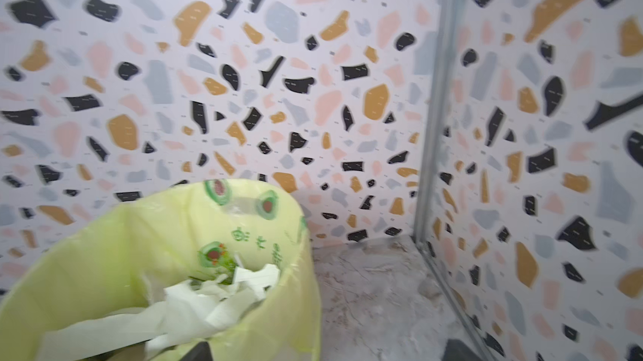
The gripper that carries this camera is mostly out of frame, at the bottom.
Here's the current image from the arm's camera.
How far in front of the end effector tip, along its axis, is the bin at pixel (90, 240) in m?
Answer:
0.174 m forward.
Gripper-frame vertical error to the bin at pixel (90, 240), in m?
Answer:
0.067 m down.
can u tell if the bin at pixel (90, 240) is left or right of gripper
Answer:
Left!
